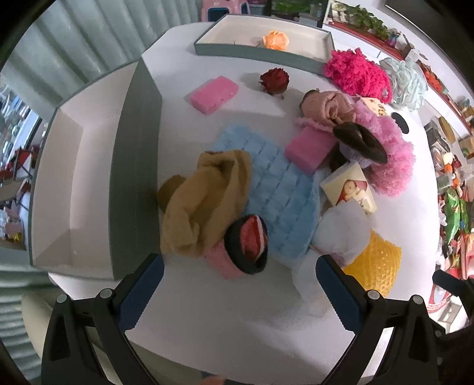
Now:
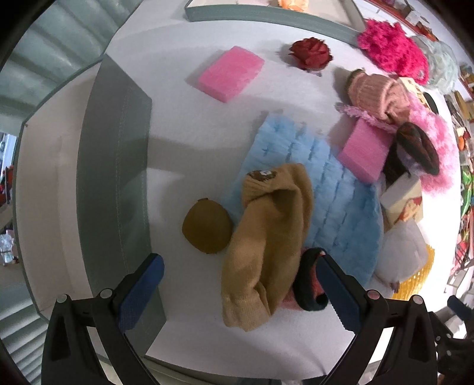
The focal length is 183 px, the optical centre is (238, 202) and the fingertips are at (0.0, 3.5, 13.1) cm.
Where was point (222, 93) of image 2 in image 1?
[204, 107]
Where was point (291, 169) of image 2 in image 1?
[237, 151]
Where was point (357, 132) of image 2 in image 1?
[302, 134]
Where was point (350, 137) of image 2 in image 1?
[295, 138]
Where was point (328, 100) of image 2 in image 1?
[284, 115]
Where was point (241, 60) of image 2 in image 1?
[222, 85]
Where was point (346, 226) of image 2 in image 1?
[290, 209]
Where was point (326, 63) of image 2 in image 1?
[284, 87]
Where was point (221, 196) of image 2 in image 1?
[189, 175]
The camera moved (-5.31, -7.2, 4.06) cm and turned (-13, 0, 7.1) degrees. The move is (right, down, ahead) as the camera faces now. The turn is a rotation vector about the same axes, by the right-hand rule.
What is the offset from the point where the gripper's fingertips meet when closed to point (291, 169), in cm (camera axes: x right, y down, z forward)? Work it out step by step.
Same point in image 1: (237, 151)
Lens distortion: small
Without the rotation = (237, 151) rotated by (13, 0, -7.1) degrees = (227, 103)
Parallax in y = 103 − 169 = -66 px
Pixels from centre = 103 − 202 = -99 px
Depth = (focal length × move down − pixels from centre × move ahead) / parallax = (183 × (-7.2) − (-99) × 4.06) / (-66) = (-1317.6 − (-401.94)) / (-66) = -915.66 / (-66) = 13.9 cm
Right of the camera ≈ 4.2 cm
Down from the camera ≈ -2.6 cm
Offset = (right, down, depth) − fingertips = (4.2, -2.6, 13.9) − (0.0, 3.5, 13.1) = (4.2, -6.1, 0.8) cm
Would closing now pinch that exact spot? no
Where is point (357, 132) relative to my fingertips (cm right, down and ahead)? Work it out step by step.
Same point in image 1: (302, 134)
Lens distortion: too large to triangulate
Depth by eye ≈ 14.4 cm
Right of the camera ≈ 11.7 cm
Down from the camera ≈ -7.0 cm
Offset = (right, down, depth) − fingertips = (11.7, -7.0, 14.4) − (0.0, 3.5, 13.1) = (11.7, -10.5, 1.3) cm
Would closing now pinch that exact spot? no
